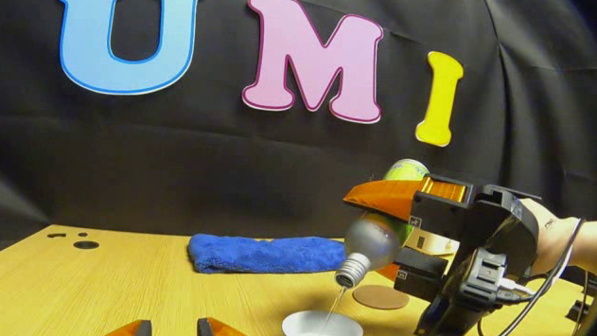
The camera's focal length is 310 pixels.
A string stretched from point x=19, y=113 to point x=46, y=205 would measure 257 mm.
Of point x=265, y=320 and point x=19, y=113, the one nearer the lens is point x=265, y=320.
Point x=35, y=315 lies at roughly 191 mm from the camera.
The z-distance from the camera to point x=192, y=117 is 600 mm.
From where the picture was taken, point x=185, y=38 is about 560 mm away.
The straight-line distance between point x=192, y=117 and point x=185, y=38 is 200 mm.
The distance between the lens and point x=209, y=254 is 498 mm.
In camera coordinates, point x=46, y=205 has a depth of 497 mm.
